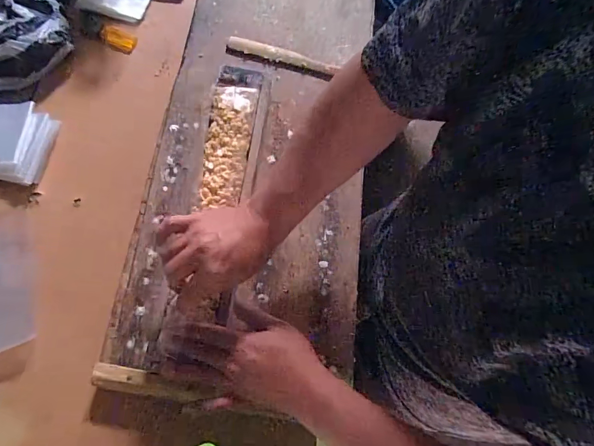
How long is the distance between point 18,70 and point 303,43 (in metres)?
0.471

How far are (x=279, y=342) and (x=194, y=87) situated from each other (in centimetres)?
40.3

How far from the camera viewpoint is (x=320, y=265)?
0.520 m

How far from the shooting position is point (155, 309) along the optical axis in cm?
48.1

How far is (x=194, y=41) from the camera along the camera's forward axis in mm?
596

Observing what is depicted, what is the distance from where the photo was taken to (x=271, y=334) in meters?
0.418

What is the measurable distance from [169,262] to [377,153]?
0.823 feet

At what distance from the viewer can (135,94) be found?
1.988 ft

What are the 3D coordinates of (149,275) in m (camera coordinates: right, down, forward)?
(-0.199, 0.070, 0.490)

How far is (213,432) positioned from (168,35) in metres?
0.639

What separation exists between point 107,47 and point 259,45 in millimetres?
276

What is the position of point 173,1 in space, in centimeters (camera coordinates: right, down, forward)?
(-24.2, -43.2, 69.8)

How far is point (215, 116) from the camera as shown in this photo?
526 millimetres

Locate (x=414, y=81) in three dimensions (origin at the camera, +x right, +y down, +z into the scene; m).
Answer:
(0.099, -0.123, 0.344)

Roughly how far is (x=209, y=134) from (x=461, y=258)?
0.355m

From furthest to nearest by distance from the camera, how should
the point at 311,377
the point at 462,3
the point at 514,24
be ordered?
the point at 311,377
the point at 462,3
the point at 514,24

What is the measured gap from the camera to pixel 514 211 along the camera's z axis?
0.288 meters

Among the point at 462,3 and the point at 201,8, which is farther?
the point at 201,8

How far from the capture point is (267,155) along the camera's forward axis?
0.560 metres

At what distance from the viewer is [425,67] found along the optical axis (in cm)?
33.1

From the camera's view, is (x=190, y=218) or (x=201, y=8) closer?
(x=190, y=218)

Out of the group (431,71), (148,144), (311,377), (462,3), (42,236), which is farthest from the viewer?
(148,144)
